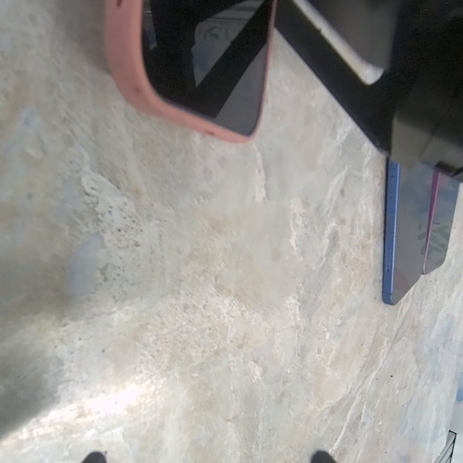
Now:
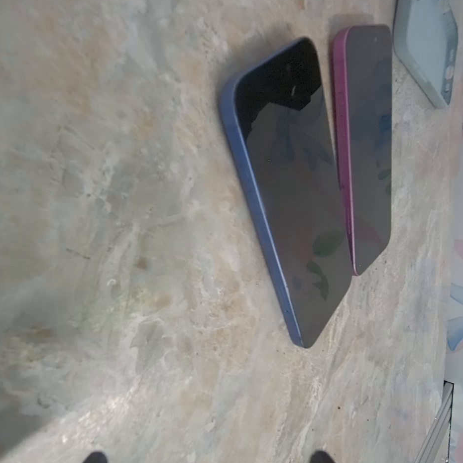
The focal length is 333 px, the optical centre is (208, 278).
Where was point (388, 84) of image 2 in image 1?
out of view
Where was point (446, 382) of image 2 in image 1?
[450, 431]
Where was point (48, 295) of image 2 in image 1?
[313, 185]
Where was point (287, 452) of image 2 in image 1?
[362, 383]
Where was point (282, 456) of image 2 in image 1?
[359, 383]
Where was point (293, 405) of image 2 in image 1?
[372, 348]
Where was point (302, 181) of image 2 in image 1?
[415, 185]
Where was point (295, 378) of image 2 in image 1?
[377, 328]
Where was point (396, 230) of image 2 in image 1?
[445, 260]
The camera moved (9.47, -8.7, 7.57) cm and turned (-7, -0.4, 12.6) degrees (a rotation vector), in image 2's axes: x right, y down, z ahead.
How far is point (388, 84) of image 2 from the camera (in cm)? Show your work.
Same point in image 1: out of view, so can't triangulate
Depth ≈ 23.2 cm
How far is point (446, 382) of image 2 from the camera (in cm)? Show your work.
Same point in image 1: (450, 431)
Lens distortion: small, but non-square pixels can throw off triangulation
Depth ≈ 61.4 cm
